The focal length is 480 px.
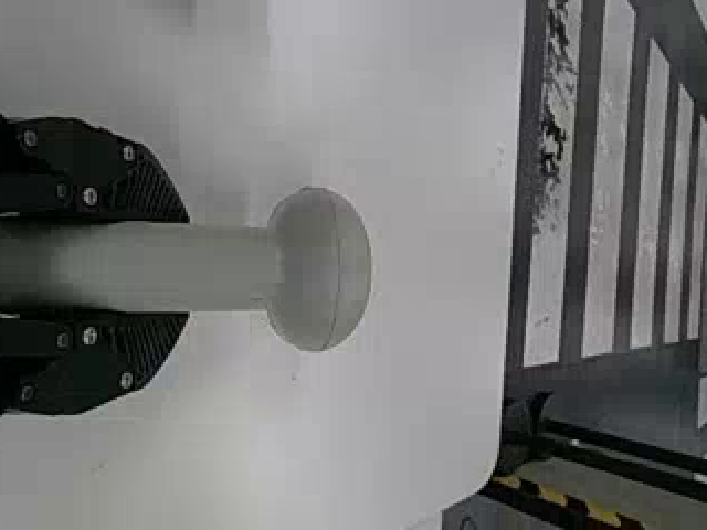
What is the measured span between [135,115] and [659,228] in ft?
14.483

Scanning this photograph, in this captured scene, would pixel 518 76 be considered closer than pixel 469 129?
No

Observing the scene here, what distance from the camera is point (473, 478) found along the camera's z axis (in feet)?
1.462

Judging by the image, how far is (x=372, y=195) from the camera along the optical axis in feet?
1.088

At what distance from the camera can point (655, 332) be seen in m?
3.900

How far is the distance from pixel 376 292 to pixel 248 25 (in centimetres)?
18.6

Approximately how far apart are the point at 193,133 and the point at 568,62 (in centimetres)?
267.9

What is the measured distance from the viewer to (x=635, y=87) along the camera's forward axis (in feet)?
10.687

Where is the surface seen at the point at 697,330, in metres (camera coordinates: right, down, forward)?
(3.597, 0.685, 5.125)

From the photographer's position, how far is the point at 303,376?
295 millimetres

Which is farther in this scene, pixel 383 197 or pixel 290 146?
pixel 383 197

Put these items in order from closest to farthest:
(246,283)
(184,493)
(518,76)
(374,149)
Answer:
(246,283) → (184,493) → (374,149) → (518,76)

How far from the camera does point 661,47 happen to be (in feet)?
12.116

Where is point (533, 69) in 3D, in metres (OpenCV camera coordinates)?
(0.807, -0.880, 2.172)

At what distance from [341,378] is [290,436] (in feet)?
0.165

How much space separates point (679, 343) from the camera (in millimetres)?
4524

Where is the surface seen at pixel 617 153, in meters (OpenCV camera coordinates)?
(1.650, -0.700, 3.044)

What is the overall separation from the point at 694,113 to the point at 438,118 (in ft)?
17.721

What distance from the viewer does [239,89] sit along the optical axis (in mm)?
254

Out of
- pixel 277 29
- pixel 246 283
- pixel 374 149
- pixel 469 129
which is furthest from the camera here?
pixel 469 129

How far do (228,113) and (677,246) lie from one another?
500.9 cm

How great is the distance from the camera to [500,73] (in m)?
0.450

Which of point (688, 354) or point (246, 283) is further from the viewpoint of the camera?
point (688, 354)
